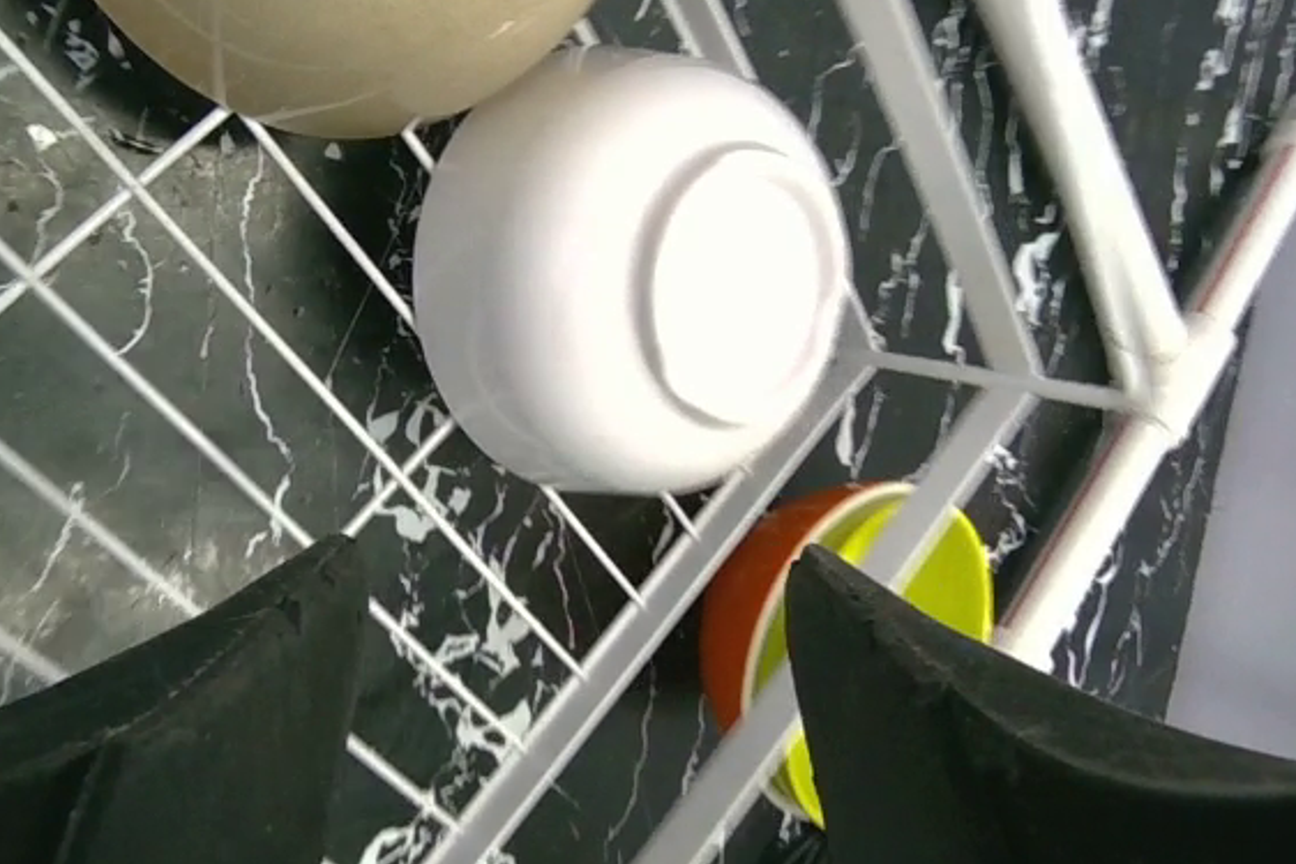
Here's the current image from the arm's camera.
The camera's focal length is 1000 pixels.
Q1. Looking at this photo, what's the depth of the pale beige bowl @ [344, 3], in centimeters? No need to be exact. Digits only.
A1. 16

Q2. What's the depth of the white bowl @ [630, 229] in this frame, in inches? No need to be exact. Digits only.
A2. 8

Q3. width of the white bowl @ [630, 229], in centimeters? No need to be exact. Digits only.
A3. 10

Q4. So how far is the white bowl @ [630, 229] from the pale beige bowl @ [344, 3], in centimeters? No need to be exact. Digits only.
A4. 7

